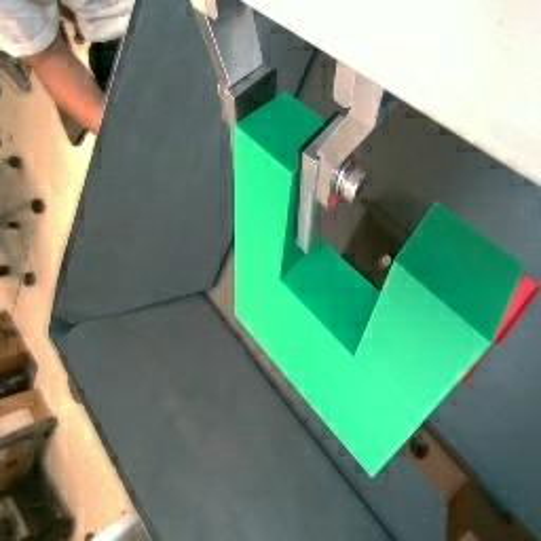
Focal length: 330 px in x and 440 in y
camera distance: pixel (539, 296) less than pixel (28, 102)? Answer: Yes
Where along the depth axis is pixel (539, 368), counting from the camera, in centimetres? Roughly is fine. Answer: 32 cm
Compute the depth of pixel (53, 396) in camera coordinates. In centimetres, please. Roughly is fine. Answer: 222 cm
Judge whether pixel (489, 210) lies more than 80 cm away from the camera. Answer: No
